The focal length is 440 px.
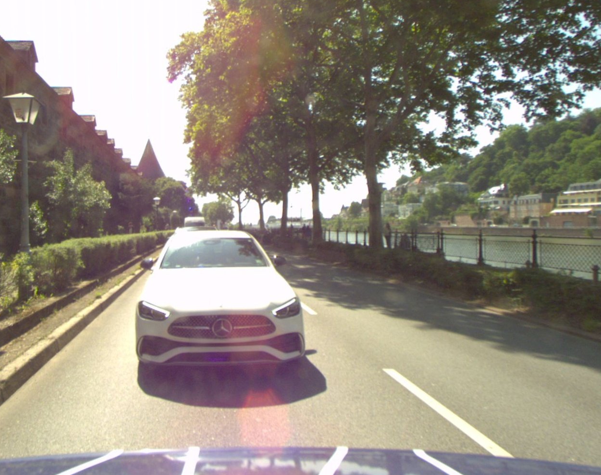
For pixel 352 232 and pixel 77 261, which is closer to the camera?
pixel 77 261

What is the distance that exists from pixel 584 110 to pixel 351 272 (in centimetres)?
1153

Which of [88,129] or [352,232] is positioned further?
[352,232]

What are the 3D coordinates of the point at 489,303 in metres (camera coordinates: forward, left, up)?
(10.02, -3.58, -1.30)

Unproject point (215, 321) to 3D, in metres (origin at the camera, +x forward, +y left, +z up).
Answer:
(4.20, 0.86, -0.82)

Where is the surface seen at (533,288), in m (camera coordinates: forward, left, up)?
(8.96, -3.88, -0.89)

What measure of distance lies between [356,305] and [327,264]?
9939mm

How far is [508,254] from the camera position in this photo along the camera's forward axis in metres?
16.3

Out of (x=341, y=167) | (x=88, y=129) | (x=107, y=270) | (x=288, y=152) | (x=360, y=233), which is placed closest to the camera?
(x=107, y=270)

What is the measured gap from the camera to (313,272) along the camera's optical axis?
53.0 ft

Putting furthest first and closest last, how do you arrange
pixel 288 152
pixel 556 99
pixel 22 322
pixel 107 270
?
pixel 288 152
pixel 556 99
pixel 107 270
pixel 22 322

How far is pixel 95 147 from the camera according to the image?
3210 cm

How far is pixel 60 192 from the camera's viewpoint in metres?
17.5

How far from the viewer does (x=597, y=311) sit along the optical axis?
773 centimetres

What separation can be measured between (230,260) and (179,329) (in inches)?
99.9

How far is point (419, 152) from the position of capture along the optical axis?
3166 cm

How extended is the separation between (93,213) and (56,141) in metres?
4.57

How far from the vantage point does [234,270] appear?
608 centimetres

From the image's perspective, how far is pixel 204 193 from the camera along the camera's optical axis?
247 ft

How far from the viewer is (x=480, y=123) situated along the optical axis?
2462 cm

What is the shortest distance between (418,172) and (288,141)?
15072 mm

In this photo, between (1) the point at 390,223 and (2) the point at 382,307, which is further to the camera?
(1) the point at 390,223

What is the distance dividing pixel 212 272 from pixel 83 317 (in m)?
2.29
